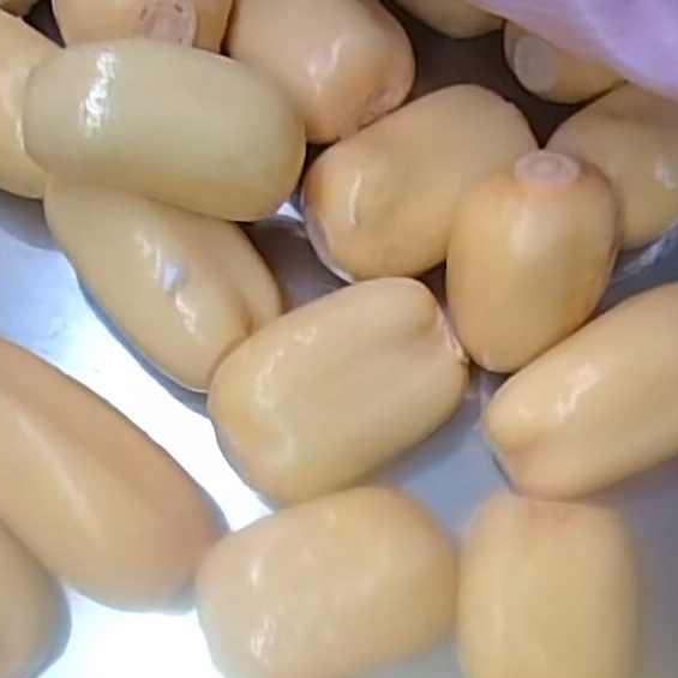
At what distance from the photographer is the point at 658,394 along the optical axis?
0.428 metres

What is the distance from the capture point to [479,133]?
47.6 cm

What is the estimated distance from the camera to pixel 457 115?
485 mm

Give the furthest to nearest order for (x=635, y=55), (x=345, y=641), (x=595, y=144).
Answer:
1. (x=595, y=144)
2. (x=345, y=641)
3. (x=635, y=55)

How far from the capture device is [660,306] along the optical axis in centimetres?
44.6

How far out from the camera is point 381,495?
434mm

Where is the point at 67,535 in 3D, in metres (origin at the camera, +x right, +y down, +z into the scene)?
(-0.121, 0.088, 0.403)

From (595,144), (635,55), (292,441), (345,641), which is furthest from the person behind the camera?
(595,144)

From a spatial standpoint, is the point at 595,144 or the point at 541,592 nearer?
the point at 541,592

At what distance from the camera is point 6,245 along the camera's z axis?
1.739ft

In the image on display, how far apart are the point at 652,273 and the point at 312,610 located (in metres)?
0.295

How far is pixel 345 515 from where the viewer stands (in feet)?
1.375

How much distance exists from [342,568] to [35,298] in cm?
24.3

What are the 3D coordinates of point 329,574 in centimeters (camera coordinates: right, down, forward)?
(-0.4, 10.4, 39.5)

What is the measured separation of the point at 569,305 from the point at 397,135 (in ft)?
0.424

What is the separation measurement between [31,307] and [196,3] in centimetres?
18.9

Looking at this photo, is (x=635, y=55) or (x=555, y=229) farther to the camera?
(x=555, y=229)

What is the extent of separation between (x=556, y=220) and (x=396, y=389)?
0.110 metres

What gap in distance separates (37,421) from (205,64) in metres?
0.181

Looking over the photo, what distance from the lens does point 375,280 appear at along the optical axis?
1.482 ft

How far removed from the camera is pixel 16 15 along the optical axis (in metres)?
0.521

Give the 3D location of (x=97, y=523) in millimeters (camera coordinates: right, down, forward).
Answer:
(-109, 84, 407)

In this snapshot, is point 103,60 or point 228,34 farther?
point 228,34
